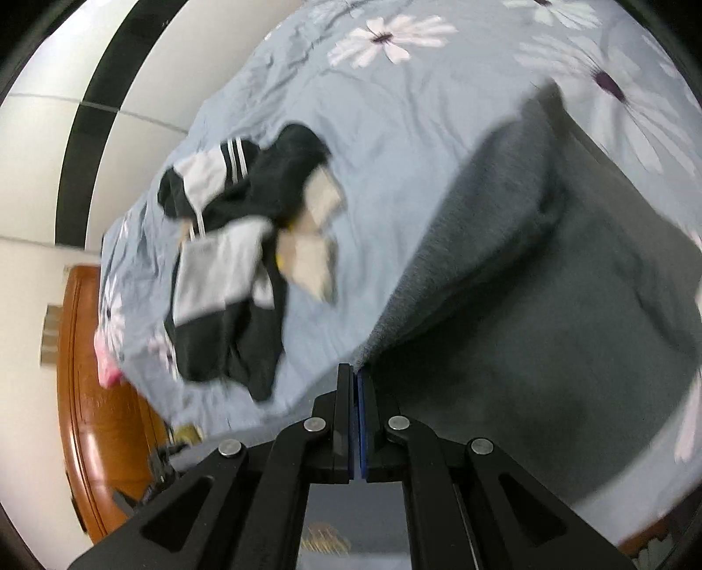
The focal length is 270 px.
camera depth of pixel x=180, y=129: 1148 millimetres
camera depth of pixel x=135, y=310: 660 millimetres
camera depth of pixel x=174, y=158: 605 millimetres
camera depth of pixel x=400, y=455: 69 millimetres
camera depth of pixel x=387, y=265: 296 millimetres
